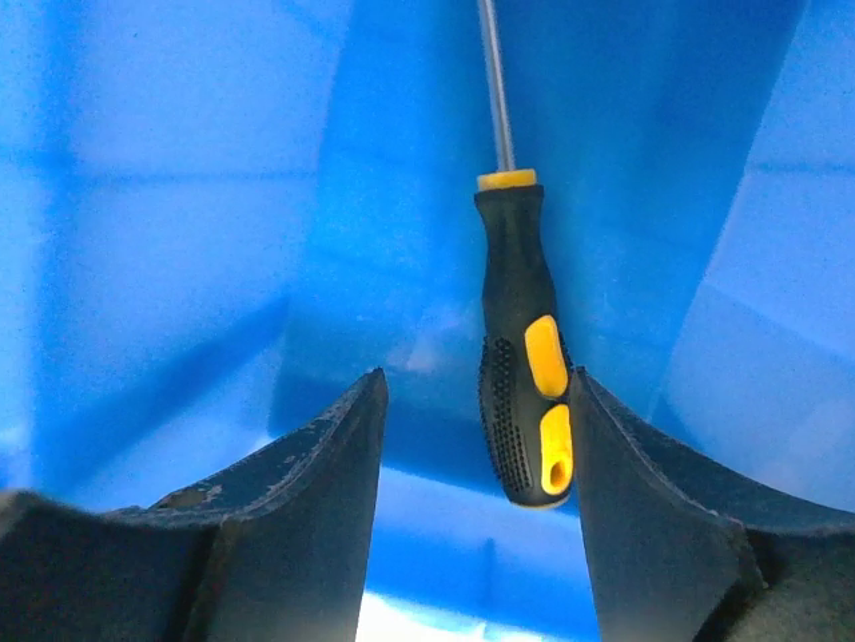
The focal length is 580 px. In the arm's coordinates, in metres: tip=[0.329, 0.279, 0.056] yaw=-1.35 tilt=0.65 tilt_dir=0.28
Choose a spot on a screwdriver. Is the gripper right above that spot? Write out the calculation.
Screwdriver: pixel (524, 361)
Going straight down, the gripper lands at: (482, 355)
Offset right in the image ≈ 0.012 m
Offset up in the image ≈ 0.000 m
Image right, in the arm's axes = (cos(yaw), sin(yaw)) = (cos(-1.35), sin(-1.35)) = (0.219, -0.976)
Image up, in the arm's axes = (-sin(yaw), cos(yaw)) = (0.976, 0.219)
Move = offset right * image right + offset up * image up = 0.012 * (0.219, -0.976) + 0.000 * (0.976, 0.219) = (0.003, -0.012) m
Goal = tip + move = (0.329, 0.279) + (0.003, -0.012) = (0.332, 0.267) m
Distance to move = sqrt(0.003^2 + (-0.012)^2) = 0.012 m
Lined up (within 0.02 m)? 0.012 < 0.02, so yes
